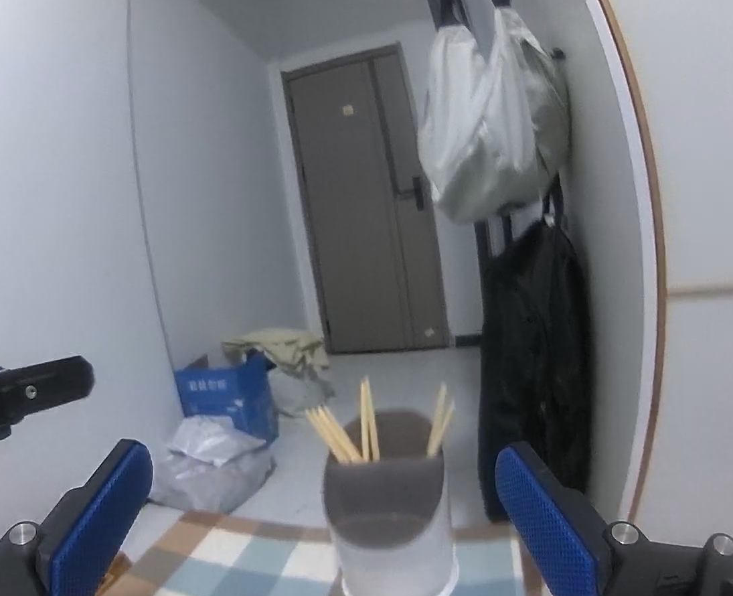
The camera's distance to the surface at (612, 369) comes out to 0.41 m.
The camera sees the surface at (671, 419) at a depth of 0.31 m.
In camera coordinates, the surface at (144, 348) has a depth of 1.21 m.
From the camera's viewpoint, the closer of the surface at (156, 357) and the surface at (519, 331) is the surface at (519, 331).
From the surface at (378, 341) to the surface at (156, 357) it is 1.49 m.
As far as I can tell, the surface at (304, 147) is 2.43 m from the camera.
